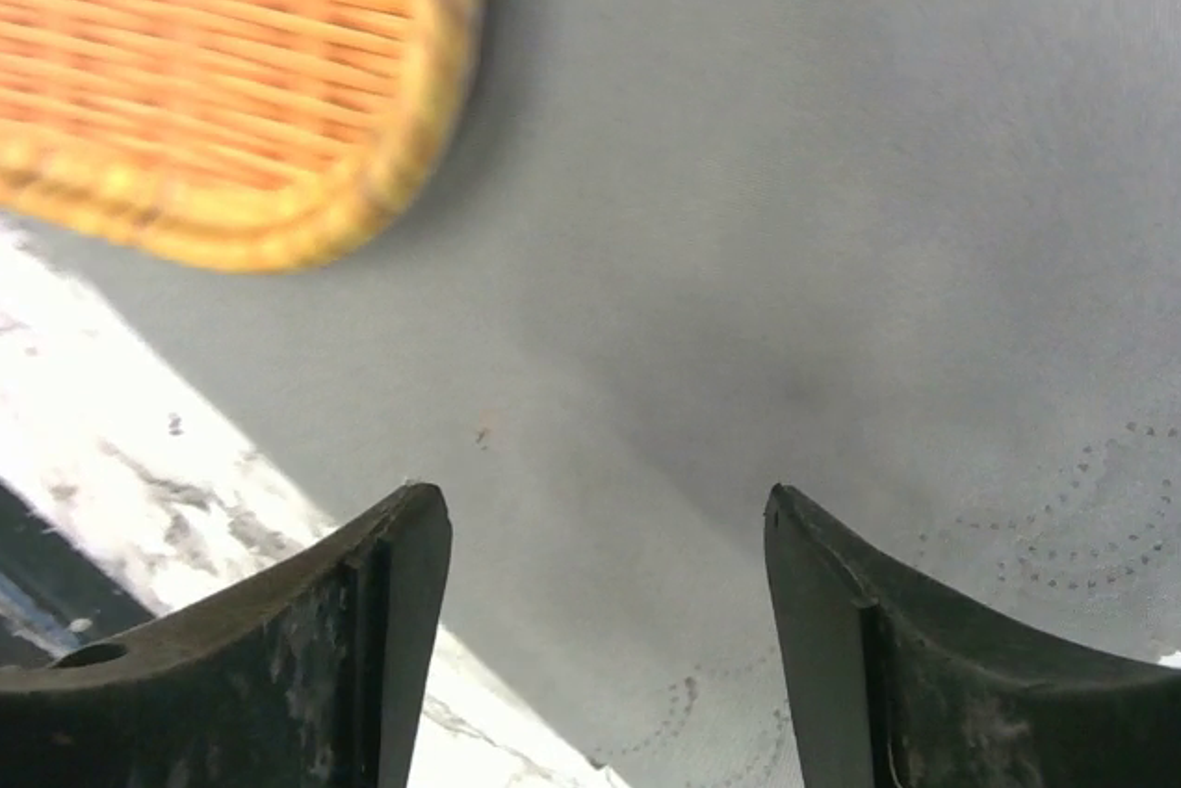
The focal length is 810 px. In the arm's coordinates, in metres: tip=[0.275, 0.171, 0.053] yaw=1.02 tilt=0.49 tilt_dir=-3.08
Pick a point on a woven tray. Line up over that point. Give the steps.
Woven tray: at (192, 101)
Going straight down, the gripper lands at: (656, 412)
Error right in the image ≈ -0.090 m
Error up in the image ≈ 0.066 m
Image right, in the arm's axes = (cos(yaw), sin(yaw)) = (cos(1.02), sin(1.02)) = (0.523, 0.852)
Image up, in the arm's axes = (-sin(yaw), cos(yaw)) = (-0.852, 0.523)
Move = error right · image right + error up · image up = -0.090 · (0.523, 0.852) + 0.066 · (-0.852, 0.523) = (-0.103, -0.042) m
Goal = tip + move = (0.275, 0.171) + (-0.103, -0.042) = (0.172, 0.129) m
Length of the move = √((-0.103)² + (-0.042)²) = 0.111 m
Lined up before the move (within 0.02 m)? 0.111 ≥ 0.02, so no
